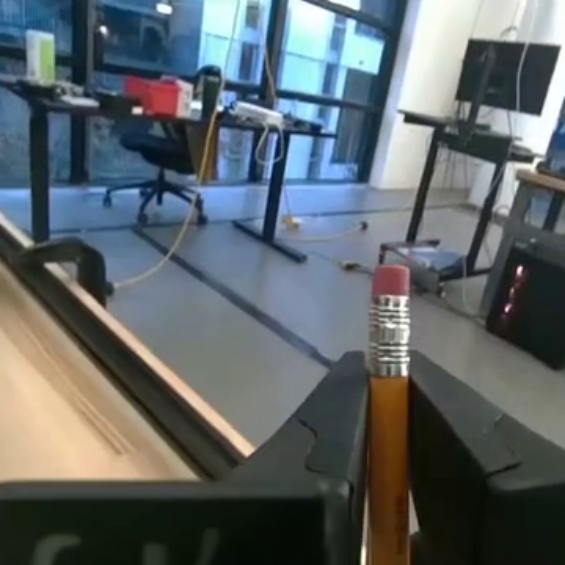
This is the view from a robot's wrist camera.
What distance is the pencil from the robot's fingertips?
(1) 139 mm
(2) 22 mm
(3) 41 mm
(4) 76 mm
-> 2
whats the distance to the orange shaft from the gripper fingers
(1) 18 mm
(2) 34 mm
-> 1
